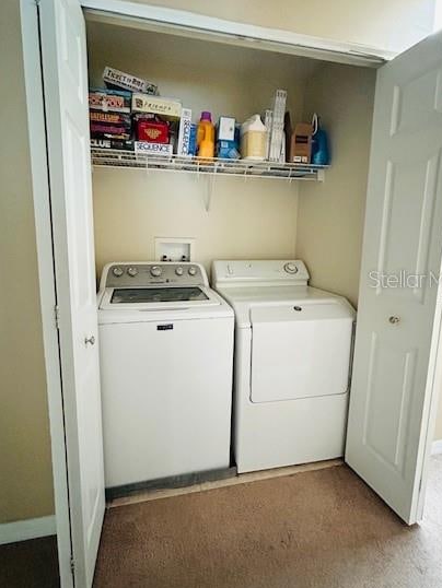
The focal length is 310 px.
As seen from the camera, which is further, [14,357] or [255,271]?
[255,271]

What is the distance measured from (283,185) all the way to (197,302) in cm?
125

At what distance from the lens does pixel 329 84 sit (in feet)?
6.45

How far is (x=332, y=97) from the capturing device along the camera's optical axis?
1.95m

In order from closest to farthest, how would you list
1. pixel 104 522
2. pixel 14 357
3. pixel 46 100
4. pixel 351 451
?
pixel 46 100 < pixel 14 357 < pixel 104 522 < pixel 351 451

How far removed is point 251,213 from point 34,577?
2.25m

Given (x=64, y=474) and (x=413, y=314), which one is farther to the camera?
(x=413, y=314)

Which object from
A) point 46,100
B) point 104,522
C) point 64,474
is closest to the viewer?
point 46,100

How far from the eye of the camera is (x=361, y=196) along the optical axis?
177 centimetres

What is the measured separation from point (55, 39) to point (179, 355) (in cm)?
127

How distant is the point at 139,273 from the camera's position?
1.96m

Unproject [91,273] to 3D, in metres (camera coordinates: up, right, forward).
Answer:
(0.09, -0.54, 1.25)

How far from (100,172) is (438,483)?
2.75 meters

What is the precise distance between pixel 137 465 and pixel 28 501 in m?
0.49

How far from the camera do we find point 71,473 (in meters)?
0.98

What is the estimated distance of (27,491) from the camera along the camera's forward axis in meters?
1.38

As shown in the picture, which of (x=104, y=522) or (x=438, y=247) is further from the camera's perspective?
(x=104, y=522)

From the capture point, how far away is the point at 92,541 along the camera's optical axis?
1205 mm

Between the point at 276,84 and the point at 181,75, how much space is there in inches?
27.4

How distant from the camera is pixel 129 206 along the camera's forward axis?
2033mm

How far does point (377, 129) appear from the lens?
1.52 meters

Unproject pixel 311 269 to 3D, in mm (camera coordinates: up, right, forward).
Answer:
(188, 662, 2280)

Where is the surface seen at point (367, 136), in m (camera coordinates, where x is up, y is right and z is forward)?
(0.89, 0.82, 1.71)
